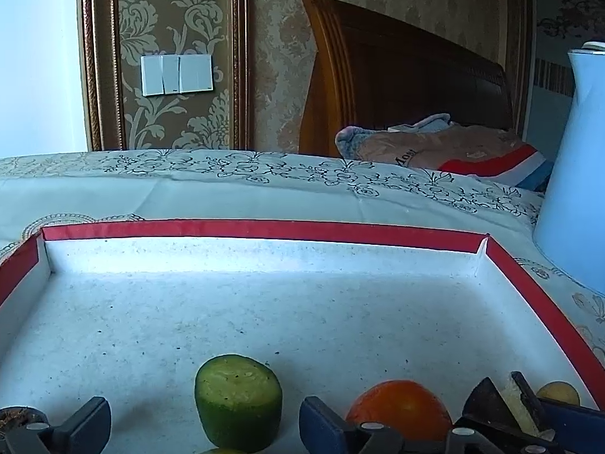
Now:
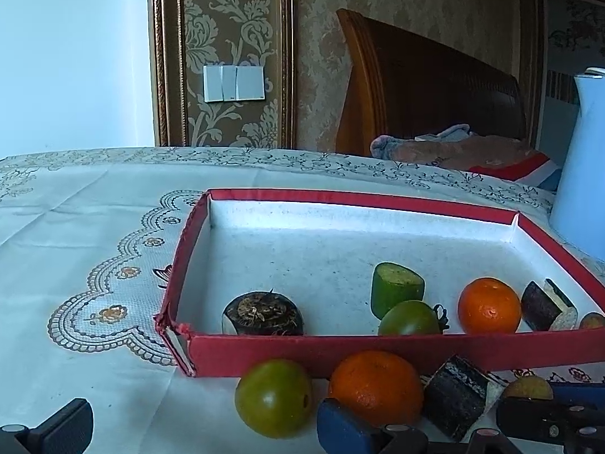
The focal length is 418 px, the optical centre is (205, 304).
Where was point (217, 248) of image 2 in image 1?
[40, 310]
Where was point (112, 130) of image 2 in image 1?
[41, 132]
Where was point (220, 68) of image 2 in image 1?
[160, 57]
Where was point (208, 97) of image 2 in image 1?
[146, 91]
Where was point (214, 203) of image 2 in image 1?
[50, 244]
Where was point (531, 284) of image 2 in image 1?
[485, 383]
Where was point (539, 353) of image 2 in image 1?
out of view
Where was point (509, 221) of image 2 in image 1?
[474, 248]
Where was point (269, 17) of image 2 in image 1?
[218, 0]
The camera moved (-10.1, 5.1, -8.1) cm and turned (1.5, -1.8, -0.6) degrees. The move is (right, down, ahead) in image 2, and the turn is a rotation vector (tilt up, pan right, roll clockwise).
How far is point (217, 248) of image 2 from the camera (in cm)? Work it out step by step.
Match in image 1: (40, 310)
Lens distortion: too large to triangulate
Estimated depth ≈ 32.3 cm
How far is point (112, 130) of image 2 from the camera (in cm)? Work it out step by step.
Match in image 1: (41, 132)
Lens distortion: too large to triangulate
Estimated depth ≈ 85.4 cm
